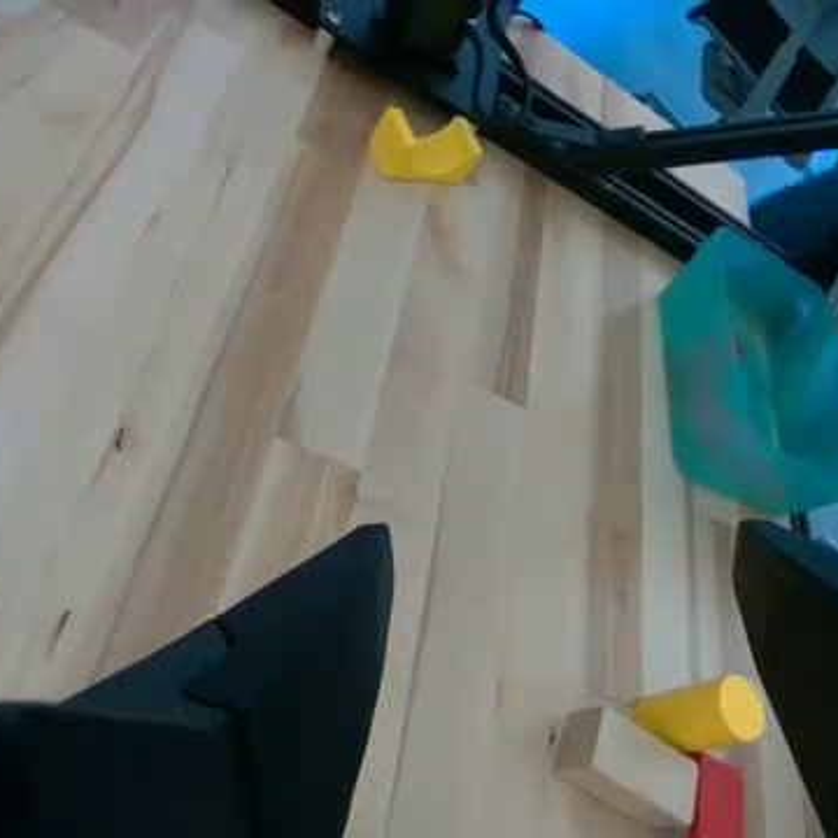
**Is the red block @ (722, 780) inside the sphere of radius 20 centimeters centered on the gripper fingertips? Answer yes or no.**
No

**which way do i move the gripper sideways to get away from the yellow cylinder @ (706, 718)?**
Left

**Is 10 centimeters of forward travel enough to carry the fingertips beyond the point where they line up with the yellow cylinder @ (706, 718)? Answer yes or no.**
No

